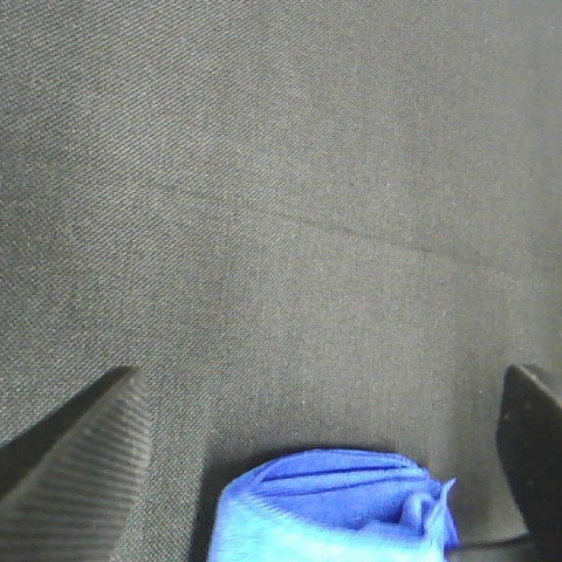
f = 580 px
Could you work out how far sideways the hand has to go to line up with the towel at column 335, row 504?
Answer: 0.007 meters to the right
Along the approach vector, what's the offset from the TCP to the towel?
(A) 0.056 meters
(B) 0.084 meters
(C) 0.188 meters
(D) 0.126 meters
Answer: D
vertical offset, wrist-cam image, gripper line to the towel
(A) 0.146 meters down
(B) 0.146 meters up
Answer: A
